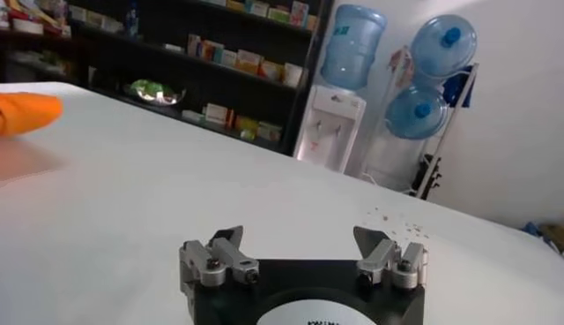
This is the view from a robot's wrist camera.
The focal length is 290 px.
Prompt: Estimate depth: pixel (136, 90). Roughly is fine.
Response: about 1.9 metres

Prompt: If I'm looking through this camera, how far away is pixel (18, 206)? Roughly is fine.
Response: about 0.3 metres

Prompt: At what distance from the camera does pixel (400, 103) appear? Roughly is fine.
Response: about 1.5 metres

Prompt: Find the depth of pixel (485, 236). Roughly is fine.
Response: about 0.5 metres

